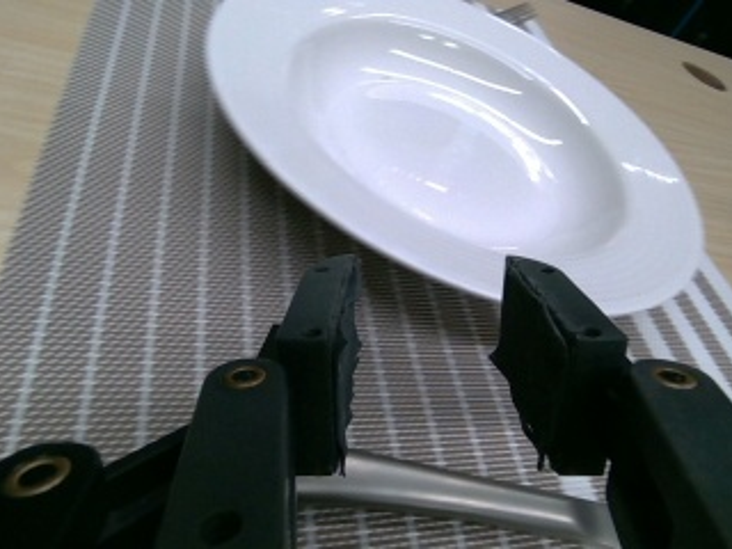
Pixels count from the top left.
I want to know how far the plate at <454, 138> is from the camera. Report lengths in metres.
Roughly 0.24 metres
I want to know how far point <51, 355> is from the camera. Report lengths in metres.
Roughly 0.13 metres
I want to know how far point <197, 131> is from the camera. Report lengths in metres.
Roughly 0.19 metres
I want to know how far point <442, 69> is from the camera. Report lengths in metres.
Roughly 0.26 metres
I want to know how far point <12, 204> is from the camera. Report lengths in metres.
Roughly 0.15 metres
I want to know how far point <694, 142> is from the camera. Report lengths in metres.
Roughly 0.35 metres
